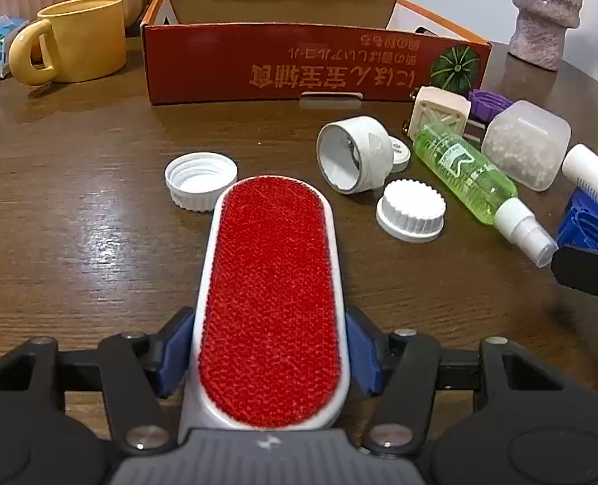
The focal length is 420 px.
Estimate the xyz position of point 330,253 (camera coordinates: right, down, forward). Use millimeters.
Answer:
(12, 5, 165)

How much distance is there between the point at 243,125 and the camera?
12.25 inches

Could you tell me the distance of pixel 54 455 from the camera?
5.0cm

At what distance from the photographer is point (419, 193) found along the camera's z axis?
0.235m

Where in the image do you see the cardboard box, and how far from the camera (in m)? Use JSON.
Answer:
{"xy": [306, 75], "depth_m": 0.337}

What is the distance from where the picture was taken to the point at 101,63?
365 mm

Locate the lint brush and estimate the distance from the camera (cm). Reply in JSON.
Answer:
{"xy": [272, 304], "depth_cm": 14.2}

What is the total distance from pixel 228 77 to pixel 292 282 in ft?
0.777

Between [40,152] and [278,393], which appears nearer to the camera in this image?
[278,393]

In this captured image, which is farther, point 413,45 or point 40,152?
point 413,45

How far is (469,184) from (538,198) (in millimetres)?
87

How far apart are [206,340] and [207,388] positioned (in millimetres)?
17

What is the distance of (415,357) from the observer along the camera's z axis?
9.4 centimetres

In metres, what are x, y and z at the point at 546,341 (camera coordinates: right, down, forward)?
(0.126, 0.052, 0.182)

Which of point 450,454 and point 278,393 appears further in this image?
point 278,393

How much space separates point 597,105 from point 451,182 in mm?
499

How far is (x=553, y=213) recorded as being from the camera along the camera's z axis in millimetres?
266

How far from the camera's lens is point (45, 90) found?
34.7cm

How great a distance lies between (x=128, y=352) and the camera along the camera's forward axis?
9.2 cm
